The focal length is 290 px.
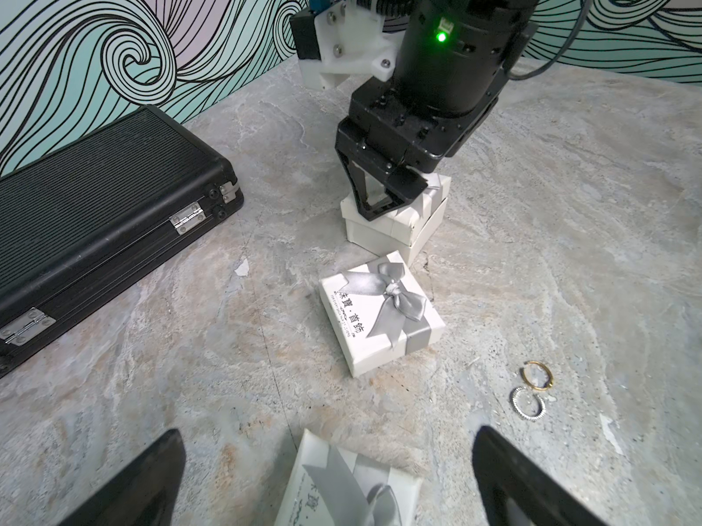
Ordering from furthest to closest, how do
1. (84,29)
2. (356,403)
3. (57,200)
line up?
(84,29), (57,200), (356,403)

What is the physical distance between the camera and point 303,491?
0.163m

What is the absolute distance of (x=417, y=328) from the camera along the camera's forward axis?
8.50 inches

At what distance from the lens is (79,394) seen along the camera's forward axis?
23.6cm

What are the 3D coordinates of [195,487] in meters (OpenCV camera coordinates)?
(-0.110, 0.148, 0.197)

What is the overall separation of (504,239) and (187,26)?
22.34 inches

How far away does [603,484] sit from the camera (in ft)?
0.639

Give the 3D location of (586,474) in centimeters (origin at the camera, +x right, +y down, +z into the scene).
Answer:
(14.9, 12.6, 19.7)

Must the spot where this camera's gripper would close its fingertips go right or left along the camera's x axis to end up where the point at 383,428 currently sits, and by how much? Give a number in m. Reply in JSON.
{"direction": "right", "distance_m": 0.030}

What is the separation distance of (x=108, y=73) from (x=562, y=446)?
657 mm

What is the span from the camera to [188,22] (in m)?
0.470

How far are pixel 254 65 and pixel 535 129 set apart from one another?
1.702ft

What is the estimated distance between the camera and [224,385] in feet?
0.775

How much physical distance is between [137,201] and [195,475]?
23.8cm

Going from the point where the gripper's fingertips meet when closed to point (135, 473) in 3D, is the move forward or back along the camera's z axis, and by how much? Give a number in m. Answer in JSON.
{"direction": "back", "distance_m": 0.027}

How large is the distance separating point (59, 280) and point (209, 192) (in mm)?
148

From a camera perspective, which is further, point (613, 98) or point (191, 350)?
point (613, 98)

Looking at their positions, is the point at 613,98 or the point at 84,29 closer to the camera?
the point at 84,29

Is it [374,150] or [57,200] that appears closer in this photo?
[374,150]

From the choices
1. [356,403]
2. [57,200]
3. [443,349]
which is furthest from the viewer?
[57,200]

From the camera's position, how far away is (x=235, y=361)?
247mm

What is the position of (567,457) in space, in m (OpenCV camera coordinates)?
(0.141, 0.120, 0.203)

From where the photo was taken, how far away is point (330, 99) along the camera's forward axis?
49.3cm

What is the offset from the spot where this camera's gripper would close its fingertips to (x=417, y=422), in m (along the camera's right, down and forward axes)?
(0.055, 0.056, 0.122)

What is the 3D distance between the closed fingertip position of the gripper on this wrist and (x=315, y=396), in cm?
14.4

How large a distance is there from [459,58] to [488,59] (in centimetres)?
1.4

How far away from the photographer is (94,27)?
38.0 centimetres
